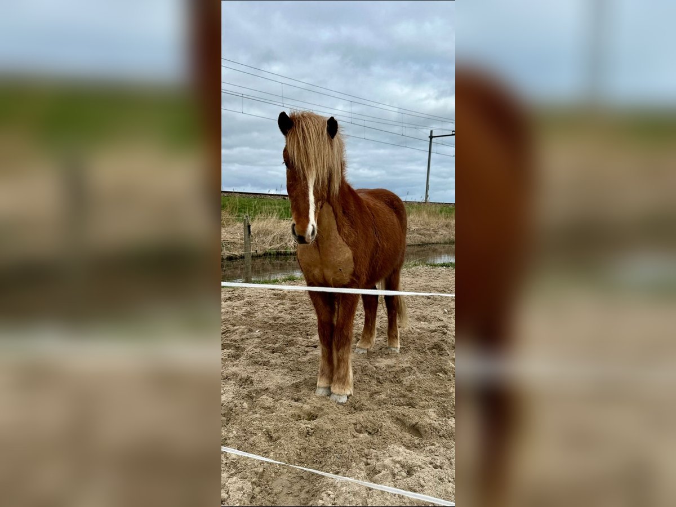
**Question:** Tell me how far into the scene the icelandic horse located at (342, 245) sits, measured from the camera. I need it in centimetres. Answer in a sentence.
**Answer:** The depth at the icelandic horse located at (342, 245) is 266 cm.

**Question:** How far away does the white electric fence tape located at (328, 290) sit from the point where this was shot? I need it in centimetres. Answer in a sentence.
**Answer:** The z-distance from the camera to the white electric fence tape located at (328, 290) is 177 cm.

